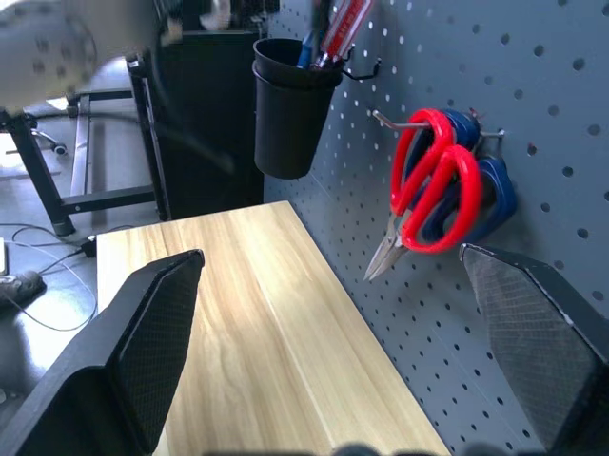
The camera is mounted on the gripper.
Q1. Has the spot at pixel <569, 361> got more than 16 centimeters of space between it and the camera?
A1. no

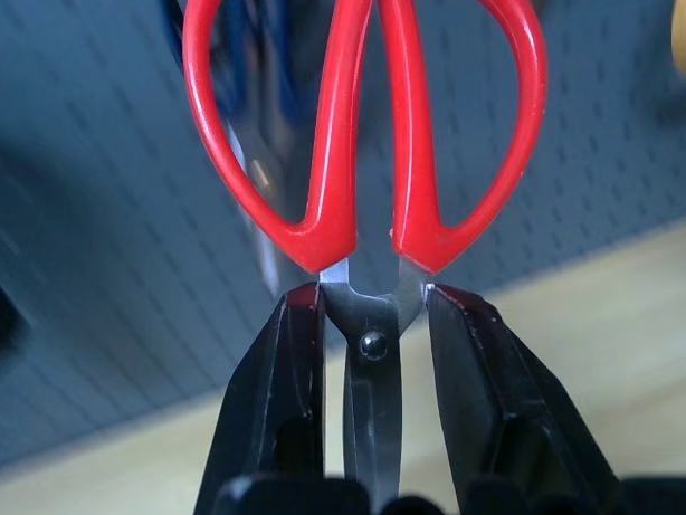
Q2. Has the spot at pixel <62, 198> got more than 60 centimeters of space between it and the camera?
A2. no

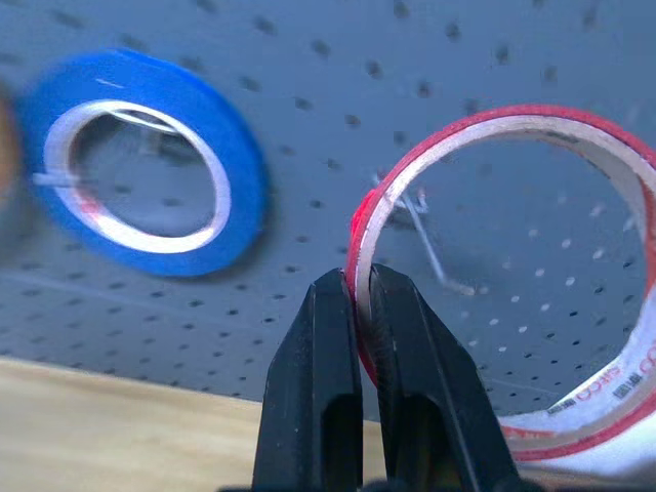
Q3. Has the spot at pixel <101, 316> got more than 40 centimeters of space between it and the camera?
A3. no

